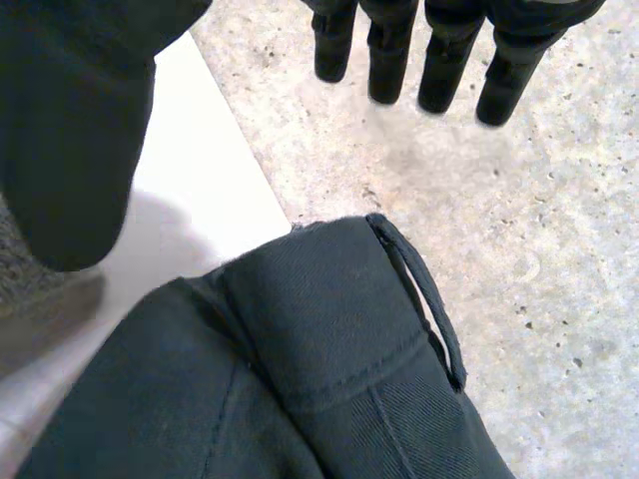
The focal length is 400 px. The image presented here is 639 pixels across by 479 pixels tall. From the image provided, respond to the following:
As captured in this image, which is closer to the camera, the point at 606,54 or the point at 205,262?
the point at 205,262

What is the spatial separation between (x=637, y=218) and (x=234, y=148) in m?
0.453

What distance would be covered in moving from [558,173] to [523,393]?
27.6cm

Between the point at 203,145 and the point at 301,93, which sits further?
the point at 301,93

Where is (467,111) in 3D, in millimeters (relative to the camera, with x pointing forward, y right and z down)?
(441, 171, -141)

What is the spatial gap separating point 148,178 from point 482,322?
0.418 m

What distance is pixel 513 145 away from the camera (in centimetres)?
44.0

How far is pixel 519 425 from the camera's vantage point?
501 millimetres

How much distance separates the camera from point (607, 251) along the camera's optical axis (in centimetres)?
44.4

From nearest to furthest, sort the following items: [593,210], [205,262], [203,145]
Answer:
[205,262]
[203,145]
[593,210]

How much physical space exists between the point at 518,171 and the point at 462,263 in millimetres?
124

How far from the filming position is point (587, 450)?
492 millimetres

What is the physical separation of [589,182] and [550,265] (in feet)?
0.336

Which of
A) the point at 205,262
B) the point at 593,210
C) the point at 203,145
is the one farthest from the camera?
the point at 593,210

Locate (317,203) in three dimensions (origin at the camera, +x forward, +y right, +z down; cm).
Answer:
(49.2, 0.1, -4.1)

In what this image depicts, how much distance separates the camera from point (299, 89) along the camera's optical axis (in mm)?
469

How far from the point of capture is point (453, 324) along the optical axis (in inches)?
19.33

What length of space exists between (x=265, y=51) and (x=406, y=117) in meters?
0.186

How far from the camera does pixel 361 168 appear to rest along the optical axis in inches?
18.66

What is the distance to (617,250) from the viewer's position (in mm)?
442

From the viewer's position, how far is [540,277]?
462 millimetres

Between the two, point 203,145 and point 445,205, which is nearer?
point 203,145

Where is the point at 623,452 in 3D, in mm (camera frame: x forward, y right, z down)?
(484, 381, 268)
